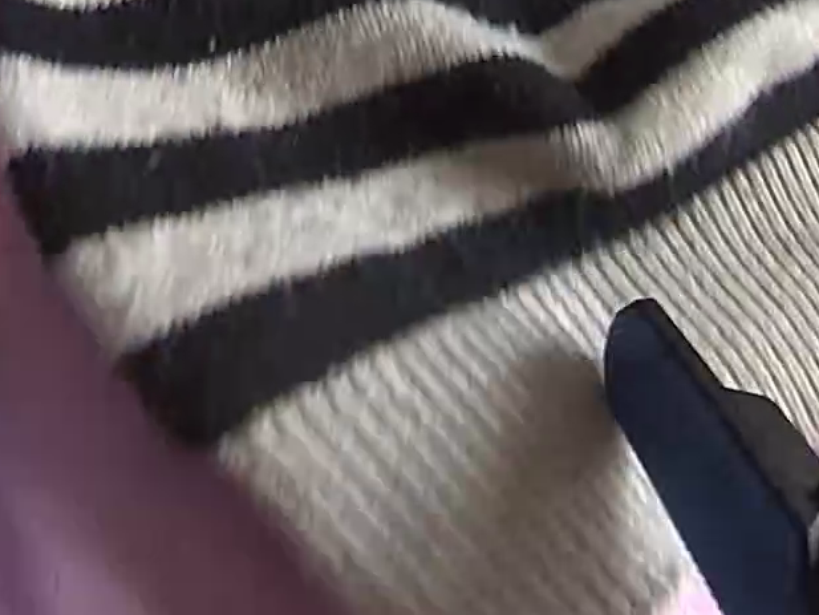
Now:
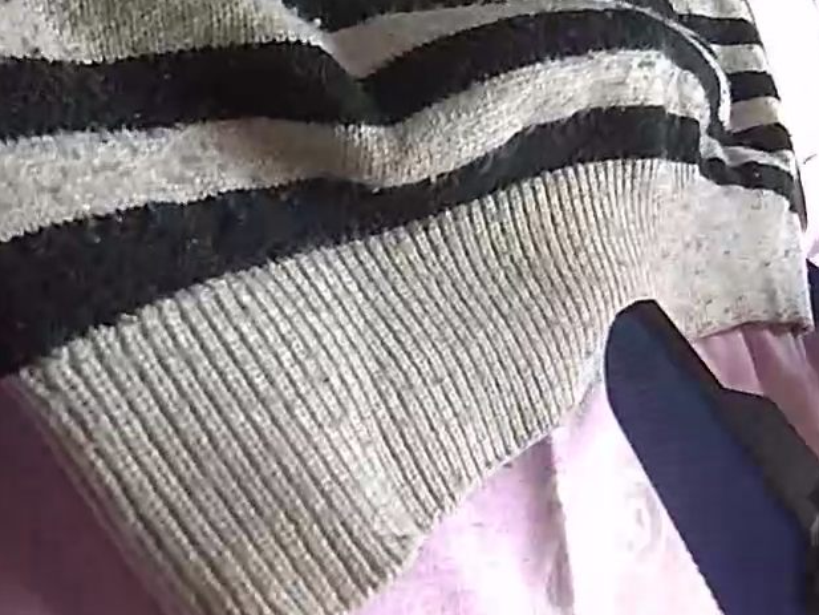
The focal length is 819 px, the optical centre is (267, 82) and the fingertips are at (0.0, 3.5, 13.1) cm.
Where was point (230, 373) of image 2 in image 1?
[460, 418]
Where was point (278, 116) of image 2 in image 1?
[487, 136]
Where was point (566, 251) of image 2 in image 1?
out of view
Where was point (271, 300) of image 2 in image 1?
[503, 335]
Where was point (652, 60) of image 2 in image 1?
out of view
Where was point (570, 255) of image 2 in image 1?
out of view
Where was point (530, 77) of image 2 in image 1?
[753, 34]
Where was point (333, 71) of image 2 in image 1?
[539, 77]
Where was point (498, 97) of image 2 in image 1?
[722, 63]
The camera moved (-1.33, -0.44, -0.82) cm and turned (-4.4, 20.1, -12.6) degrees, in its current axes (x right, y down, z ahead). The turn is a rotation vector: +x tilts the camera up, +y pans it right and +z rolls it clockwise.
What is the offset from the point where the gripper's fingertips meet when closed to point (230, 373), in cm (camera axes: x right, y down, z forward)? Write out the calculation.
Match in image 1: (460, 418)
Lens distortion: too large to triangulate
Estimated depth ≈ 10.3 cm
Right of the camera = (x − centre x) × depth ÷ focal length = (230 − 267) × 10.3 ÷ 819 = -0.5 cm
Down from the camera = (y − centre y) × depth ÷ focal length = (373 − 82) × 10.3 ÷ 819 = 3.7 cm
From the fingertips = (right, down, depth) − fingertips = (-0.5, 3.7, 10.3) − (0.0, 3.5, 13.1) = (-0.5, 0.2, -2.8) cm
Between the fingers? maybe
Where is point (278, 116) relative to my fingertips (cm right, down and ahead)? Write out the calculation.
Match in image 1: (487, 136)
Lens distortion: small
Without the rotation = (487, 136) rotated by (4.4, -20.1, 12.6) degrees = (187, 86)
Shift in x = 187 − 278 = -91 px
Pixels from centre = 187 − 267 = -80 px
Depth = (focal length × move right − pixels from centre × move ahead) ÷ shift = (819 × (-1.33) − (-80) × (-0.82)) ÷ (-91) = (-1089.27 − 65.6) ÷ (-91) = -1154.87 ÷ (-91) = 12.7 cm
Right of the camera = (x − centre x) × depth ÷ focal length = (278 − 267) × 12.7 ÷ 819 = 0.2 cm
Down from the camera = (y − centre y) × depth ÷ focal length = (116 − 82) × 12.7 ÷ 819 = 0.5 cm
From the fingertips = (right, down, depth) − fingertips = (0.2, 0.5, 12.7) − (0.0, 3.5, 13.1) = (0.2, -3.0, -0.4) cm
Between the fingers? no
